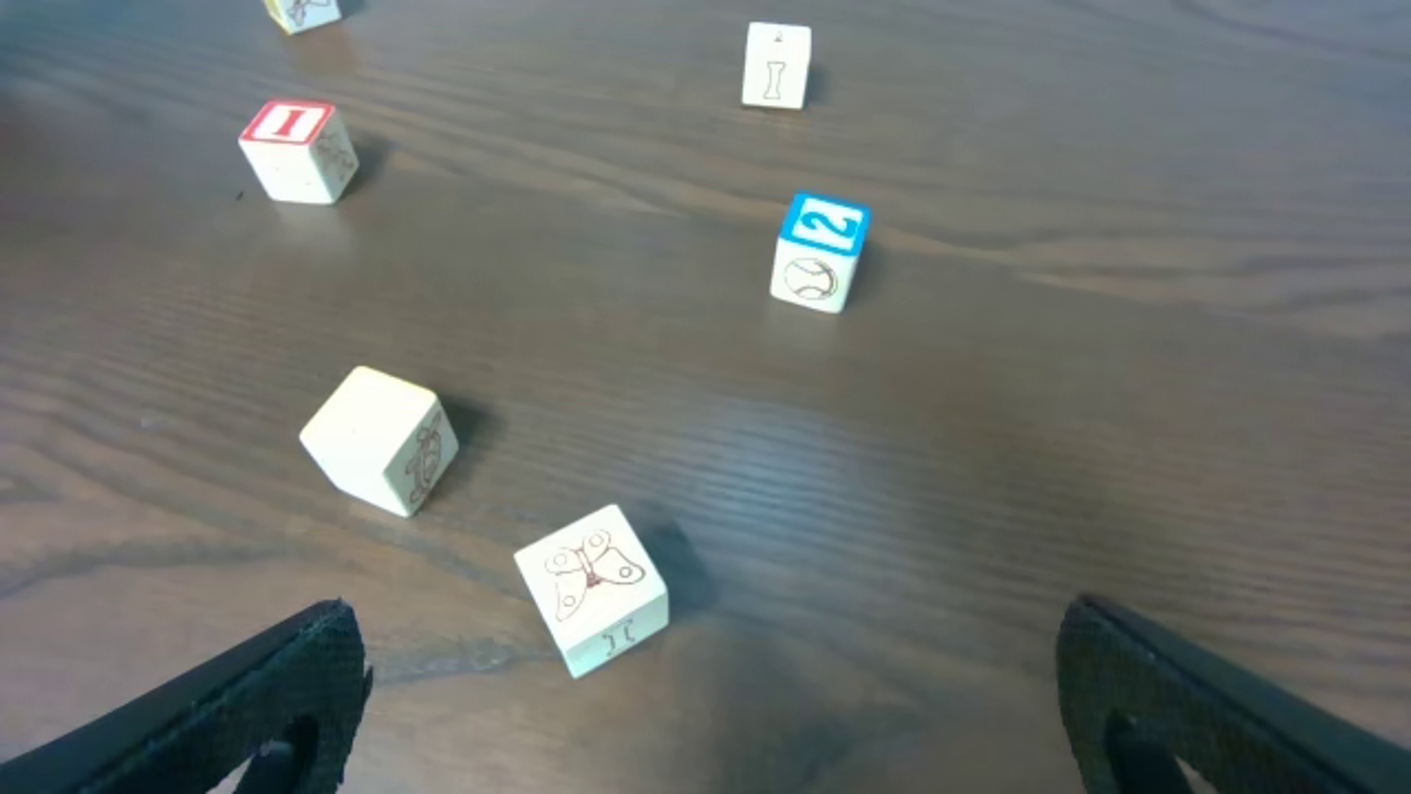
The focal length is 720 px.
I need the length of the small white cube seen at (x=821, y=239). 0.041 meters
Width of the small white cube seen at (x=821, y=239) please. 0.028 meters
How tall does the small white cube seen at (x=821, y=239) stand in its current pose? 0.035 meters
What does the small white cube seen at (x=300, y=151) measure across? 0.039 meters
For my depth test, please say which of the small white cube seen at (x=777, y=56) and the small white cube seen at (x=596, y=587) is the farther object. The small white cube seen at (x=777, y=56)
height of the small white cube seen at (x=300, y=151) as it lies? 0.031 meters
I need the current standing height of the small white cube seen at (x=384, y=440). 0.031 meters
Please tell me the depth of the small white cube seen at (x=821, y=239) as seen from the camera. 0.253 meters
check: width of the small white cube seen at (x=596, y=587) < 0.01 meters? No
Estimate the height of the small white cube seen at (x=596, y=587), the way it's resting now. 0.029 meters
